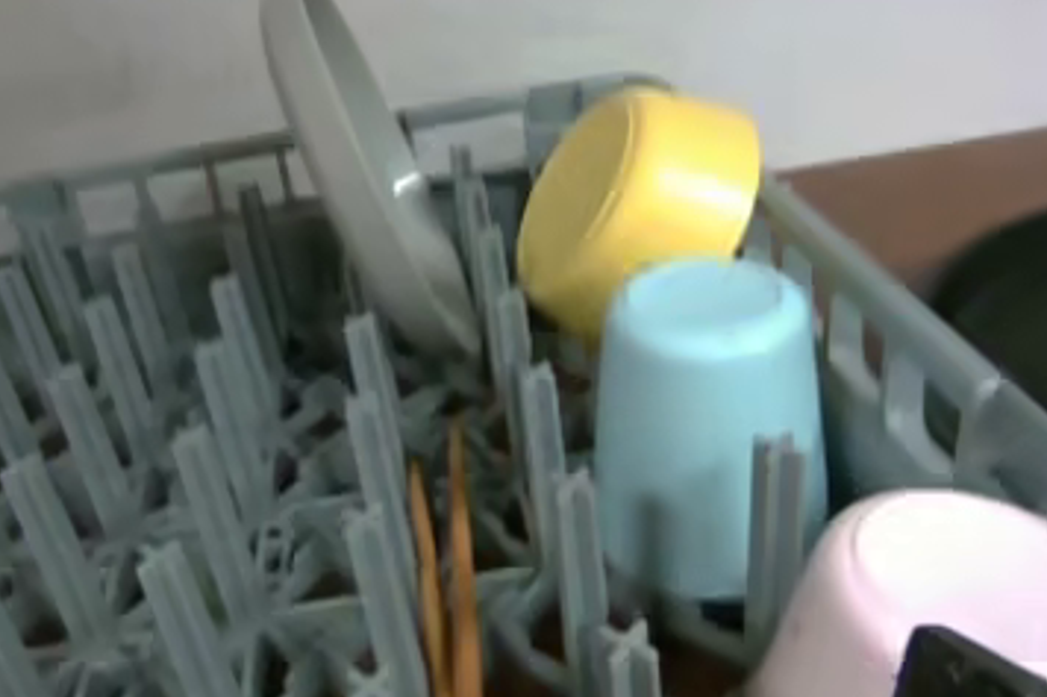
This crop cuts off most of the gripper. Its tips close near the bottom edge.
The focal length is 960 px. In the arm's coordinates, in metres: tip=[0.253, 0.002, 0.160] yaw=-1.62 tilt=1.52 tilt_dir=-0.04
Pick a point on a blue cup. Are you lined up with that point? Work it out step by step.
Blue cup: pixel (707, 357)
Where the gripper would land if lowered vertically: below the image
Gap right in the image ≈ 0.064 m
Gap up in the image ≈ 0.156 m
Image right, in the arm's axes = (cos(yaw), sin(yaw)) = (cos(-1.62), sin(-1.62)) = (-0.049, -0.999)
Image up, in the arm's axes = (-sin(yaw), cos(yaw)) = (0.999, -0.049)
Move = gap right × image right + gap up × image up = 0.064 × (-0.049, -0.999) + 0.156 × (0.999, -0.049) = (0.153, -0.072) m
Target = tip + move = (0.253, 0.002) + (0.153, -0.072) = (0.406, -0.070) m
Distance to move = √(0.153² + (-0.072)²) = 0.169 m
Lined up (within 0.02 m)? 0.169 ≥ 0.02, so no
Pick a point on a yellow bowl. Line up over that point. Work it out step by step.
Yellow bowl: pixel (642, 198)
Where the gripper would land if lowered vertically: below the image
Gap right in the image ≈ 0.068 m
Gap up in the image ≈ 0.273 m
Image right, in the arm's axes = (cos(yaw), sin(yaw)) = (cos(-1.62), sin(-1.62)) = (-0.049, -0.999)
Image up, in the arm's axes = (-sin(yaw), cos(yaw)) = (0.999, -0.049)
Move = gap right × image right + gap up × image up = 0.068 × (-0.049, -0.999) + 0.273 × (0.999, -0.049) = (0.269, -0.081) m
Target = tip + move = (0.253, 0.002) + (0.269, -0.081) = (0.522, -0.079) m
Distance to move = √(0.269² + (-0.081)²) = 0.281 m
Lined up before the move (within 0.02 m)? 0.281 ≥ 0.02, so no
